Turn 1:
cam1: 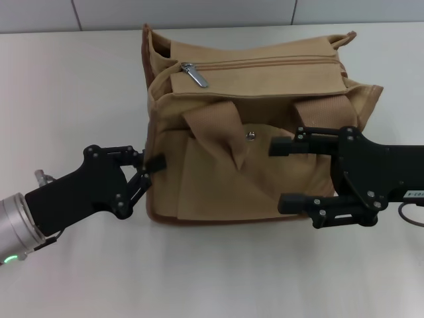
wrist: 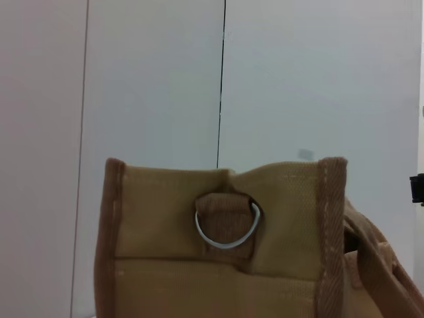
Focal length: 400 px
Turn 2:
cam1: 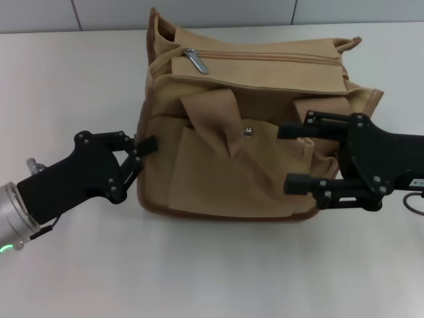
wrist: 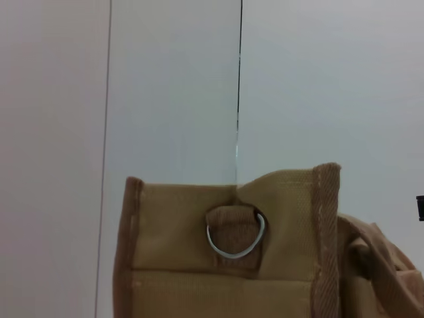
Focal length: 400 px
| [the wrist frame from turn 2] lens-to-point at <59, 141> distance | 21.3 inches |
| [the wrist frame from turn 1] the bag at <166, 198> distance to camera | 7.6 inches |
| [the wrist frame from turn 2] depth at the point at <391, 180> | 31.0 inches |
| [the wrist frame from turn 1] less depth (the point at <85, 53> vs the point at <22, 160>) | the point at <22, 160> |
